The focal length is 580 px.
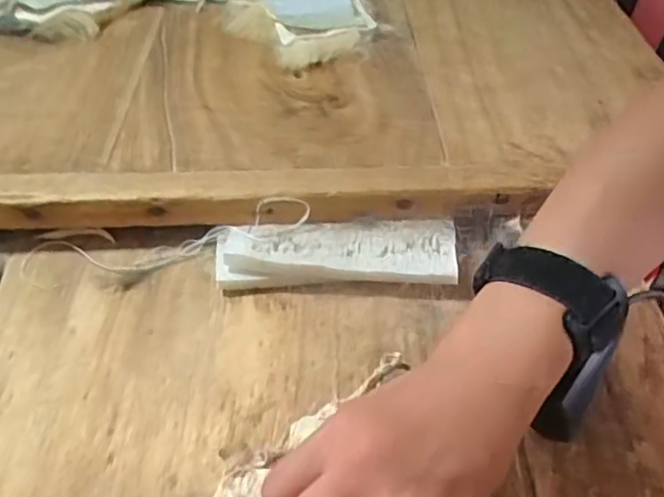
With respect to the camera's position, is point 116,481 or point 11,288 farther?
point 11,288

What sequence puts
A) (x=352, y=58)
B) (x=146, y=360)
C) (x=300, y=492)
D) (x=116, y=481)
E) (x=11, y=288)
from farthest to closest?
(x=352, y=58)
(x=11, y=288)
(x=146, y=360)
(x=116, y=481)
(x=300, y=492)

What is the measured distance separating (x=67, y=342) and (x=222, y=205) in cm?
12.3

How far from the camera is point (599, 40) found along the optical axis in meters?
0.498

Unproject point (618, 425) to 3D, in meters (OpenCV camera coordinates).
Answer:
(0.155, 0.096, 0.312)

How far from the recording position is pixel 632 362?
332 mm

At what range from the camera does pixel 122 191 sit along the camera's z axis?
36.6 centimetres

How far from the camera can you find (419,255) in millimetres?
362

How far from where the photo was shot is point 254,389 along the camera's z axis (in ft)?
1.051

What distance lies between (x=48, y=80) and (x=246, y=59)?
151 mm

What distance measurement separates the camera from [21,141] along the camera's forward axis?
397 millimetres

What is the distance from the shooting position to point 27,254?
38.8 cm

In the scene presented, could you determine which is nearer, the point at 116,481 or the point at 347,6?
the point at 116,481

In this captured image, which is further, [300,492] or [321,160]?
[321,160]

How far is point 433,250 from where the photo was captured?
365 millimetres

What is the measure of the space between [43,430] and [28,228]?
13.8 cm

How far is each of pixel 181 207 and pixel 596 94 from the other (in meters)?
0.318

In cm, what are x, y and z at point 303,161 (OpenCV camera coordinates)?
(-1.9, -5.8, 38.7)

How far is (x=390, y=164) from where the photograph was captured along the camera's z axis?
1.272 ft

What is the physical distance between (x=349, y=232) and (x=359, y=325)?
0.060 metres

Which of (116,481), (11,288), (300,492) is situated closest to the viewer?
(300,492)

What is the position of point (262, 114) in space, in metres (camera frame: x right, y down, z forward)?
(-0.051, -0.099, 0.428)

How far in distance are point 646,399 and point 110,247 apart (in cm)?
34.1
